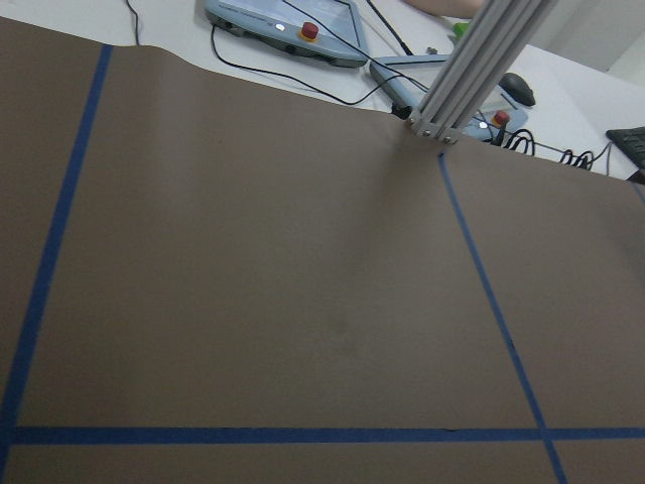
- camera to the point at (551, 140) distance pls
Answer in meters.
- Roughly 1.000 m.
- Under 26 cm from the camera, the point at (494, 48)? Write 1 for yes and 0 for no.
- 0
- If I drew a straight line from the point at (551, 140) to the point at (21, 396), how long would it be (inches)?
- About 40.7 in, straight-line.
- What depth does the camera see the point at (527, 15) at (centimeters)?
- About 49.1 cm.
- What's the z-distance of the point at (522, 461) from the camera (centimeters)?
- That's 37.6 cm.
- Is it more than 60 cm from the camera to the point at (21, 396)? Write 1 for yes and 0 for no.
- 0
